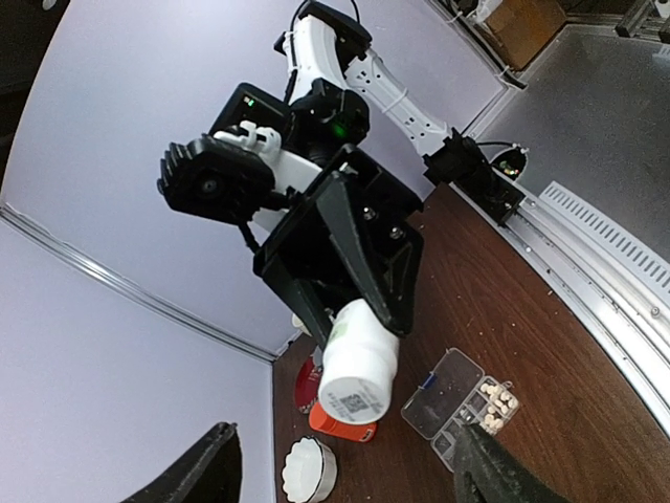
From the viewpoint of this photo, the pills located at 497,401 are 400 millimetres away.
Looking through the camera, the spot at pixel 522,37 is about 636 millimetres away.
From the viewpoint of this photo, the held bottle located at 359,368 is 117 millimetres away.
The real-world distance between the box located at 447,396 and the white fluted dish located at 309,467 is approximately 345 millimetres.
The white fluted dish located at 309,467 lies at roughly 617 millimetres from the camera.
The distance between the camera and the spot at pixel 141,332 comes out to 819 millimetres.
